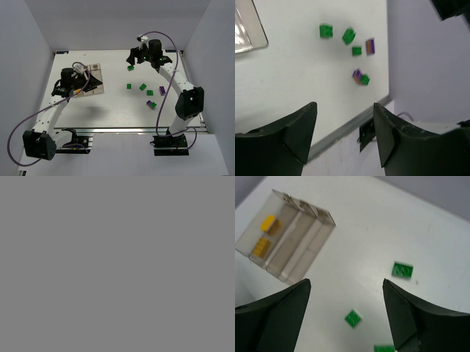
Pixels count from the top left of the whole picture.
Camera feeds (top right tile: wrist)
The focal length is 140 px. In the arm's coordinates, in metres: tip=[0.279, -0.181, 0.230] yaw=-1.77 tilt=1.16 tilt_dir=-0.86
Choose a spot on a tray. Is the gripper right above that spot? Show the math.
Tray: pixel (251, 36)
Where the gripper would land: (254, 92)
Offset right in the picture ≈ -0.003 m
Offset up in the picture ≈ 0.106 m
Picture right, in the arm's axes = (cos(yaw), sin(yaw)) = (cos(-1.77), sin(-1.77)) = (-0.198, -0.980)
Picture up, in the arm's axes = (-sin(yaw), cos(yaw)) = (0.980, -0.198)
Move = offset right × picture right + offset up × picture up = -0.003 × (-0.198, -0.980) + 0.106 × (0.980, -0.198) = (0.104, -0.018) m
Goal = tip + move = (0.279, -0.181) + (0.104, -0.018) = (0.383, -0.199) m
Distance to move = √(0.104² + (-0.018)²) = 0.106 m
Lined up (within 0.02 m)? 0.106 ≥ 0.02, so no
